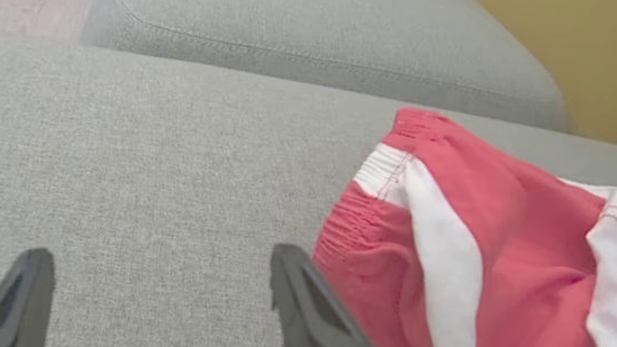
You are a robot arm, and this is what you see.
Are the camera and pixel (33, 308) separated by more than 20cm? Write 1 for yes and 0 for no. 0
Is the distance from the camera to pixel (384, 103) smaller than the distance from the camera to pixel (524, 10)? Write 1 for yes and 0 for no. 1
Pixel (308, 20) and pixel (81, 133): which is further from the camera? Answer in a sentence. Pixel (308, 20) lies farther out.
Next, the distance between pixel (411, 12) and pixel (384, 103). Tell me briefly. approx 28.7cm
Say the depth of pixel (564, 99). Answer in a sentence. I'd estimate 78.9cm.
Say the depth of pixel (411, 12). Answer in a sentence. That's 70.8cm.
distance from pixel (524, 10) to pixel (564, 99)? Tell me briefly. roughly 17.8cm
